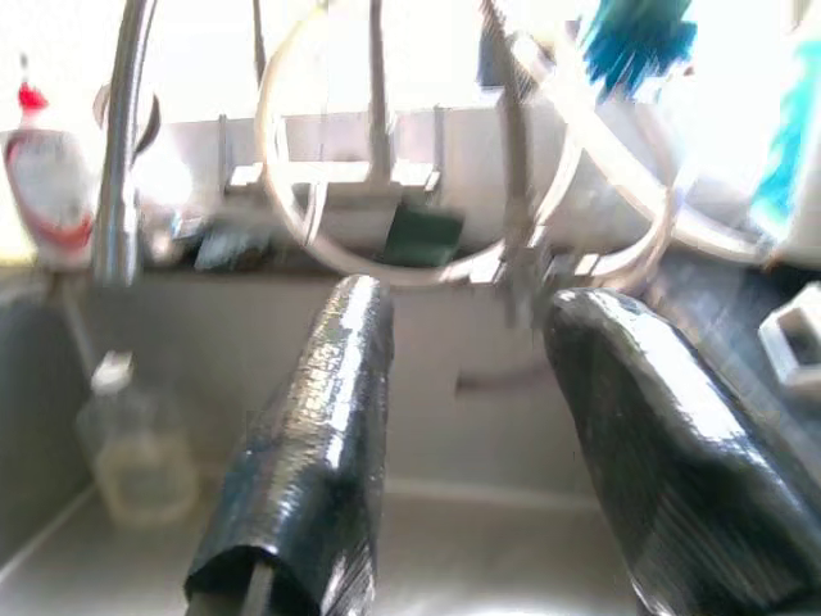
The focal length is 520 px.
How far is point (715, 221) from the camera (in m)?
0.398
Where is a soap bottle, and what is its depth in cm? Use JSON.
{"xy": [132, 435], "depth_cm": 46.6}
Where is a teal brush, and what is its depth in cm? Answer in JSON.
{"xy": [636, 39], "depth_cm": 25.4}
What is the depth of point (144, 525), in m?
0.494
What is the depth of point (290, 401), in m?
0.061
